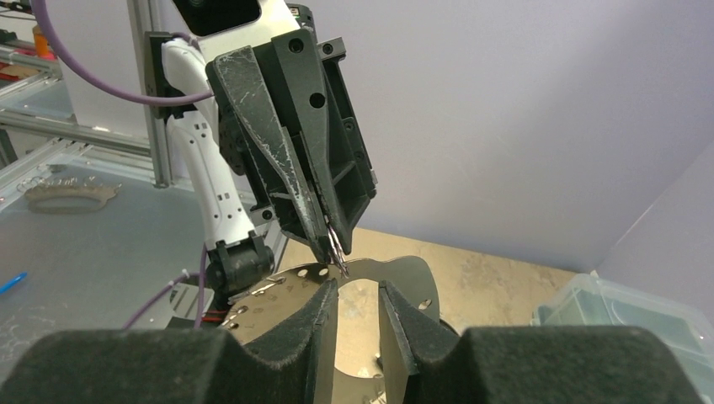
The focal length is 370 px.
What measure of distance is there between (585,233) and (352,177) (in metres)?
0.814

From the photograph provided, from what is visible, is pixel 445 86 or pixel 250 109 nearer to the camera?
pixel 250 109

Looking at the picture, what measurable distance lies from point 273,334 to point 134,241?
70.6 centimetres

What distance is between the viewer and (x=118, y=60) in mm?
722

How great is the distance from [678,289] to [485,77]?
1.775 feet

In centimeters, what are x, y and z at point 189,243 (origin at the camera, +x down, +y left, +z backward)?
(7.0, 33.1, -68.8)

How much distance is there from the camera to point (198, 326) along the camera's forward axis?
22.10 inches

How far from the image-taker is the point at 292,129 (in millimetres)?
181

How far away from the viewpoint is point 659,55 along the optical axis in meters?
0.607

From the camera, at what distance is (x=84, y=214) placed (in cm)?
69.1

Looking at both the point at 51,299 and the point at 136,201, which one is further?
the point at 136,201

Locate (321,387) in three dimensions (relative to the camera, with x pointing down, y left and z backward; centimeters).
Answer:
(4.3, 1.0, -8.6)

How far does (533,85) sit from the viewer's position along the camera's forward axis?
2.127 ft

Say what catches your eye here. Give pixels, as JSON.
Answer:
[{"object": "thin silver wire keyring", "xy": [337, 246]}]

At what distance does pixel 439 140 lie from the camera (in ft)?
2.373

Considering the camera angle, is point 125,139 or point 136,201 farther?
point 125,139

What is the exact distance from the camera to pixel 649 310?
1.641ft

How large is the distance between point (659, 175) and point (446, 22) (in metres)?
0.545
